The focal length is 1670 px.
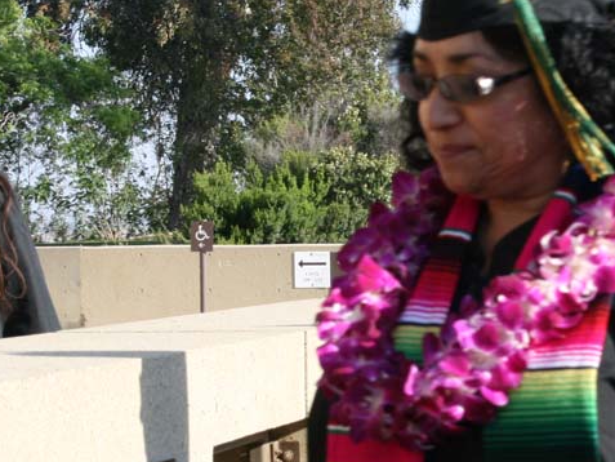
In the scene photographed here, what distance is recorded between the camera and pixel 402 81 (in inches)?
93.4

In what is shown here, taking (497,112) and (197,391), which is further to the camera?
(197,391)

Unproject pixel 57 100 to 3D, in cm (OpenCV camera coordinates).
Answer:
(-406, -214, 2764)

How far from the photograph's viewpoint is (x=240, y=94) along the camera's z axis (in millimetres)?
31420

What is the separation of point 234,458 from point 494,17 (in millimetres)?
2798

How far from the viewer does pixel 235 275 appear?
61.4ft

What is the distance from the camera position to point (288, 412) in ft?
13.9

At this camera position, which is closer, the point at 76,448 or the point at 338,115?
the point at 76,448

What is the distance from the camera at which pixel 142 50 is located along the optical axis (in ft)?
100

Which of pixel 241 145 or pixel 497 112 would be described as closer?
pixel 497 112

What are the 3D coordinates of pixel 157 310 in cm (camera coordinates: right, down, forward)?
(-166, 88, 1890)

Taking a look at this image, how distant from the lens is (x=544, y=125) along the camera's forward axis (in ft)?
7.19

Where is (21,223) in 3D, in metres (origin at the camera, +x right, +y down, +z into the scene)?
(-0.84, -0.02, 5.01)

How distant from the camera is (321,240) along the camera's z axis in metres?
23.0

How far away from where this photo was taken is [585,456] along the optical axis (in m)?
1.97

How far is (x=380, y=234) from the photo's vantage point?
2.41 m

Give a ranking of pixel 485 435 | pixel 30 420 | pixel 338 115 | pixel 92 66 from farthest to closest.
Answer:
1. pixel 338 115
2. pixel 92 66
3. pixel 30 420
4. pixel 485 435

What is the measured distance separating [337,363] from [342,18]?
28.5 meters

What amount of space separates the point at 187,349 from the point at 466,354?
1754 mm

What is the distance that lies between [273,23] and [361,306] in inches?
1122

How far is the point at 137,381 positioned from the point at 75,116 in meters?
25.4

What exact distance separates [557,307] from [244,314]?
126 inches

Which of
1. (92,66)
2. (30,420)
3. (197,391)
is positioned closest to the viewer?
(30,420)
